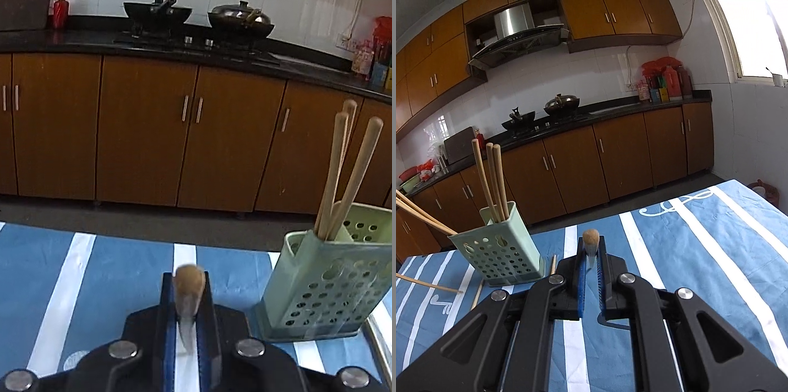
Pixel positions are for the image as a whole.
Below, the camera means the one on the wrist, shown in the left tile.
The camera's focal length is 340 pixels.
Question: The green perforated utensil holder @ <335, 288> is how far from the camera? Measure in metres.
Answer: 0.30 m.

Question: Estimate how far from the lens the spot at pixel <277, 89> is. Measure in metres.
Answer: 1.39 m.

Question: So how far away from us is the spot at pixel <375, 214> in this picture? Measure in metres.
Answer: 0.33 m.

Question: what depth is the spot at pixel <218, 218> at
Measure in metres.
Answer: 1.71 m.

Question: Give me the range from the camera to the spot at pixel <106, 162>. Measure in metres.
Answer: 1.47 m.

